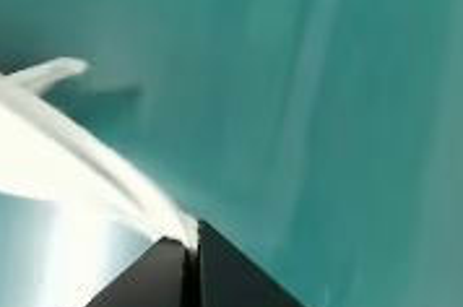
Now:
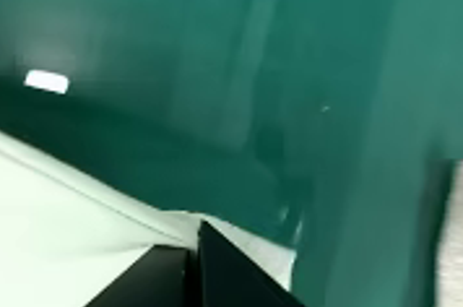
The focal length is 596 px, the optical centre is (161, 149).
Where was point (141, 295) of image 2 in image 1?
on the gripper
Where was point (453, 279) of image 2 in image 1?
out of view
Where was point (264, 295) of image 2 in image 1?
on the gripper
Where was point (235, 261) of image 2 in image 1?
on the gripper
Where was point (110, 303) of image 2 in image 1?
on the gripper
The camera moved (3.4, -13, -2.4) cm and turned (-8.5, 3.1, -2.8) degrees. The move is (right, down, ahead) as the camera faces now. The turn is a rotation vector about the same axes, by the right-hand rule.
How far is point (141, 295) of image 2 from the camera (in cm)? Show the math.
Same point in image 1: it moves with the camera, so can't triangulate
Depth ≈ 11.9 cm
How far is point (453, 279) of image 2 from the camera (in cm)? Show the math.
Same point in image 1: out of view, so can't triangulate
Depth ≈ 44.5 cm
